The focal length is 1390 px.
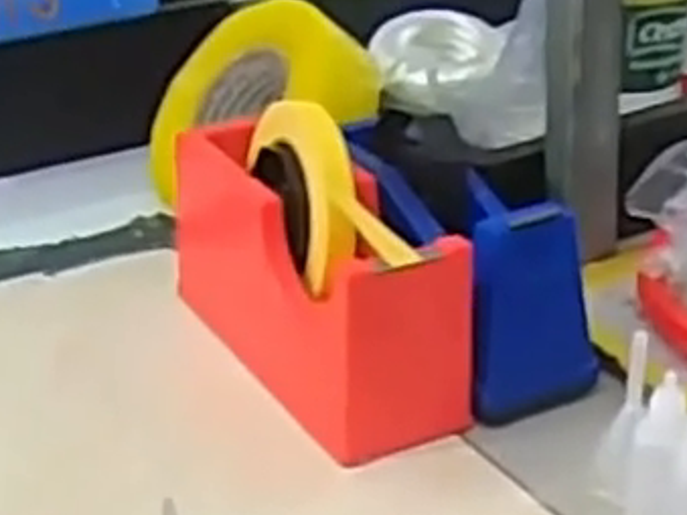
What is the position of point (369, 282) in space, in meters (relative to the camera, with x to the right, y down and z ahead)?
(0.012, 0.012, 0.630)

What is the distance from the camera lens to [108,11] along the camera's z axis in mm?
927

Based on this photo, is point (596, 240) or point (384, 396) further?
point (596, 240)

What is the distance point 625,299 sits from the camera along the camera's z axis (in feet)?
2.557

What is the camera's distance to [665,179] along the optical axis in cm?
74.9

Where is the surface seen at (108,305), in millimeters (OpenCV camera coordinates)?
(-137, 28, 811)

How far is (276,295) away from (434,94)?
0.213 metres

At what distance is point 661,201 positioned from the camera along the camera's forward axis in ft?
2.471

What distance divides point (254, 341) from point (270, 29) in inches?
9.05

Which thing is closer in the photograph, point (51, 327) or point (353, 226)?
point (353, 226)

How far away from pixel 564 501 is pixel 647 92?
33.3cm

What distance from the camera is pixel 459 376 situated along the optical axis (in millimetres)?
671

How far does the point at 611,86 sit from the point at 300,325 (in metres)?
0.228

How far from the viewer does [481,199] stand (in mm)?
741

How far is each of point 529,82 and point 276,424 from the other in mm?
270

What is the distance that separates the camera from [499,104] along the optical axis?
2.754ft

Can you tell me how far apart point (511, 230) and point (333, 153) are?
100 mm

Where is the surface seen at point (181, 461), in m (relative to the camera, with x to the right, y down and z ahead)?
(-0.077, 0.097, 0.657)

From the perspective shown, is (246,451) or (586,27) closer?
(246,451)

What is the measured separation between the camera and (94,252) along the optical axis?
868 mm

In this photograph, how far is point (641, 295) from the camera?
0.758m
